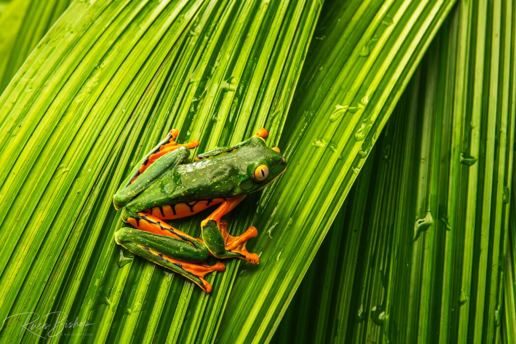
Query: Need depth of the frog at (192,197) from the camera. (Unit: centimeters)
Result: 14.4
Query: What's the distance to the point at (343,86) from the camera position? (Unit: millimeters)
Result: 157
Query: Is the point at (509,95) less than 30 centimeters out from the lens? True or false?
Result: true
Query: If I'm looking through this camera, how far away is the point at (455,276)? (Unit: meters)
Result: 0.144
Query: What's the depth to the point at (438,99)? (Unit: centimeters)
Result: 16.4
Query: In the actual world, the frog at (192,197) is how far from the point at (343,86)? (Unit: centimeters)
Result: 5.9
